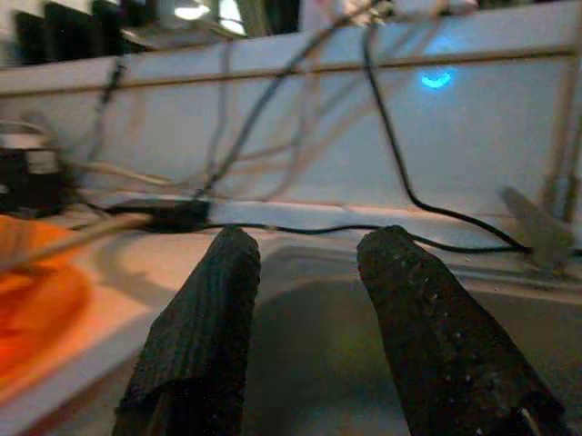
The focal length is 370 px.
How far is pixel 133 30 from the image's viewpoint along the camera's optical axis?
451mm

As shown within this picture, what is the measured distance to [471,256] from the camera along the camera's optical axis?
379 mm

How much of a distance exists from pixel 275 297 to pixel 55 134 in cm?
53.7

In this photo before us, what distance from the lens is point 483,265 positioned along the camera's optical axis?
0.358 m

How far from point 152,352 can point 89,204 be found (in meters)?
0.602

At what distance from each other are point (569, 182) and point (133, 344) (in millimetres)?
375

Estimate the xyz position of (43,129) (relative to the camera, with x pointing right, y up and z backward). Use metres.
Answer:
(-0.427, 0.145, -0.629)

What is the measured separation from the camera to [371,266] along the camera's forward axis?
9.8 cm

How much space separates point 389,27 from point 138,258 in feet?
1.148

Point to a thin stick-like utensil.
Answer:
[76, 239]

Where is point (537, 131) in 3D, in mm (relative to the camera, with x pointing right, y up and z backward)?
(232, 78, -344)

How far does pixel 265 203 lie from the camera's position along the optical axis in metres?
0.489

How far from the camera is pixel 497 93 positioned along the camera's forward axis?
35.0cm

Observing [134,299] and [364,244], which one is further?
[134,299]

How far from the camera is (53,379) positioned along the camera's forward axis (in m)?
0.206

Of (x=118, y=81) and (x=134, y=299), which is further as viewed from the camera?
(x=118, y=81)

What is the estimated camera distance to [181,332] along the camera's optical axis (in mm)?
64

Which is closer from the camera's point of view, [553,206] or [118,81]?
[553,206]
